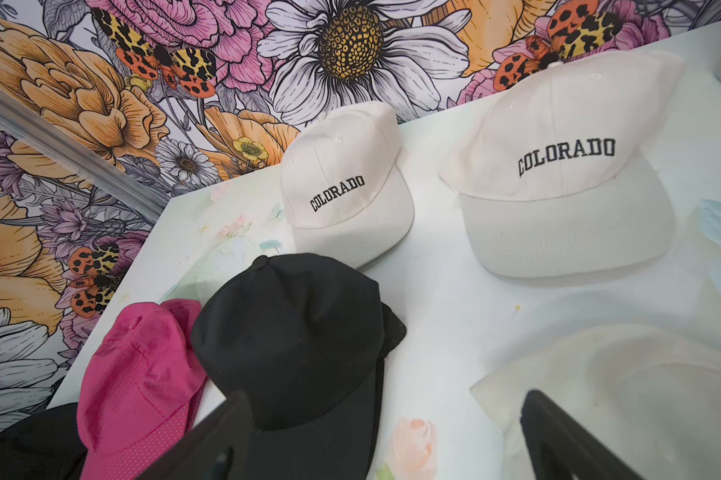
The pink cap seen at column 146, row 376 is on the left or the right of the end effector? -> That's left.
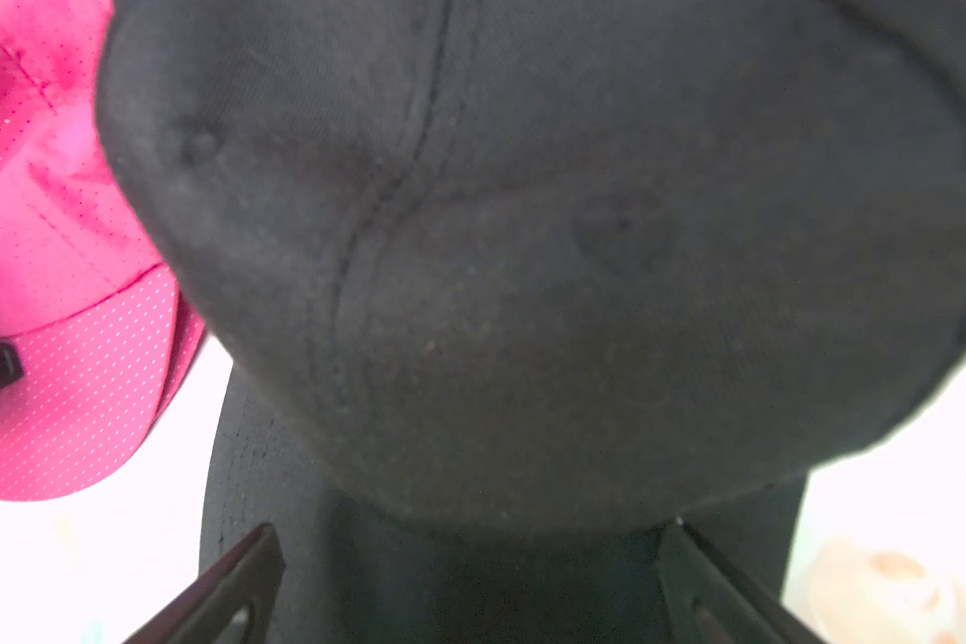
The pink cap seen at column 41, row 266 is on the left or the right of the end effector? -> That's left.
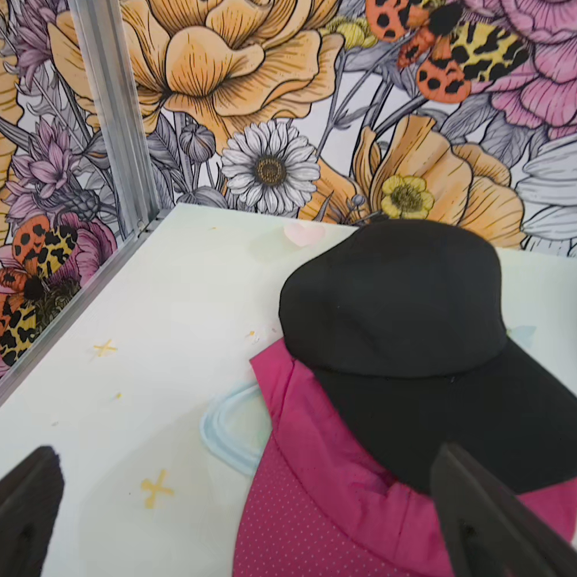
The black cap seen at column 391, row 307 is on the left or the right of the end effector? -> That's right.
